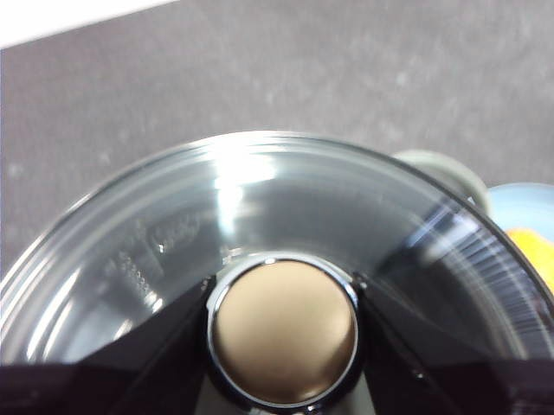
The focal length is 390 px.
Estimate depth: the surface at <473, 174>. Around 377 millimetres.
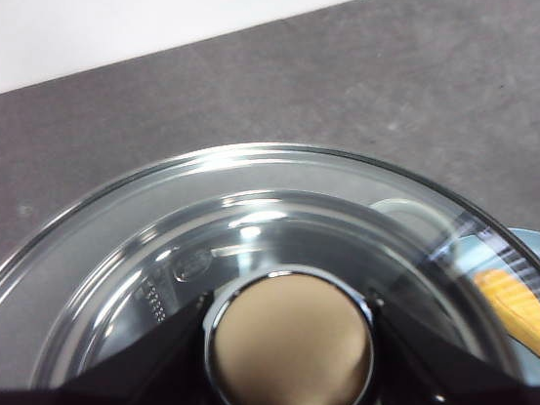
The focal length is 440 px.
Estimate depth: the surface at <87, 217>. Around 184 millimetres.
